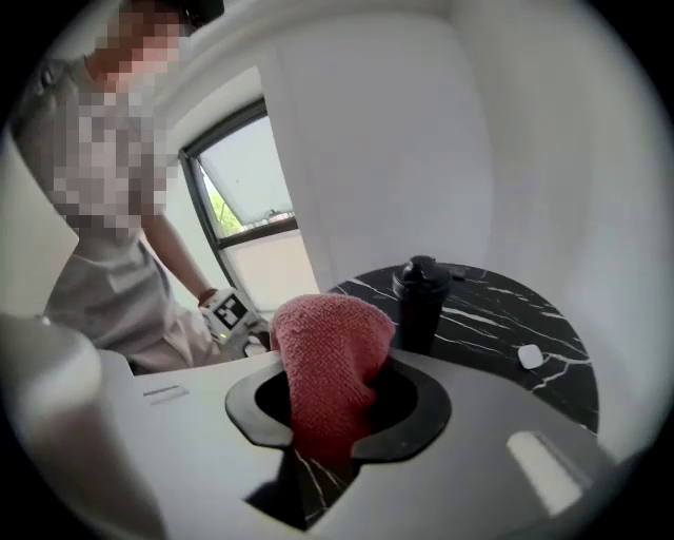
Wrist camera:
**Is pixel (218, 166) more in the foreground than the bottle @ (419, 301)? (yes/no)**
No.

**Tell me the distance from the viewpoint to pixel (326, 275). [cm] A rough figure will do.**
Estimated at 91cm.

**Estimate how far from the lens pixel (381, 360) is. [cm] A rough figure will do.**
Looks like 7cm.

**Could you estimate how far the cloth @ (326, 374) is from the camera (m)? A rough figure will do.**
About 0.06m.

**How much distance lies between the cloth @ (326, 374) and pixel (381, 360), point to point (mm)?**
The distance is about 30mm.

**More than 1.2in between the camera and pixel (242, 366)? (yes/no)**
Yes.

